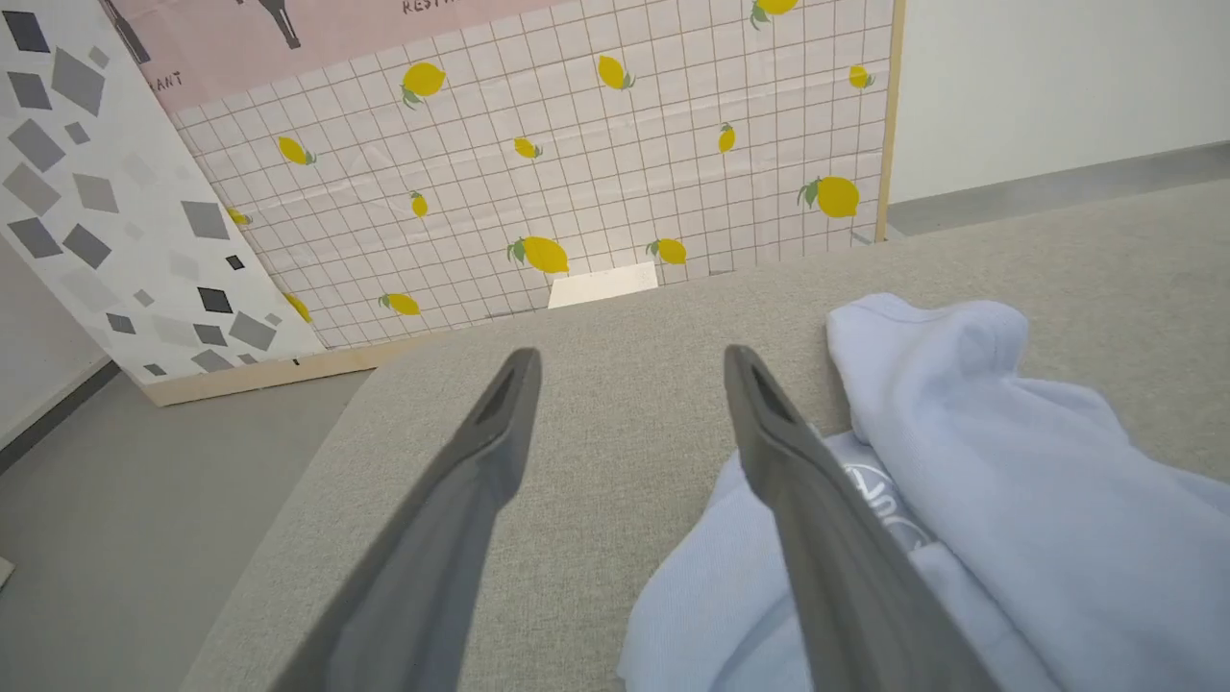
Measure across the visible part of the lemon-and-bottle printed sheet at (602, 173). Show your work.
Physical span ≈ 126.8 cm
Opposite edges: (206, 173), (880, 173)
Span in pixels = 880 − 206 = 674 px
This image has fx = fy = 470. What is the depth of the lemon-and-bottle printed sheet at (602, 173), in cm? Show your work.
Depth = focal length × physical span / span in pixels = 470 × 126.8 / 674 = 88.4 cm
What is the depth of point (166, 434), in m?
1.094
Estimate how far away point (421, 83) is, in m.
0.776
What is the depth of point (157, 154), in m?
0.820
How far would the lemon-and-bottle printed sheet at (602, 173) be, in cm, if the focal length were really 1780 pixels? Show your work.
Depth = focal length × physical span / span in pixels = 1780 × 126.8 / 674 = 334.9 cm
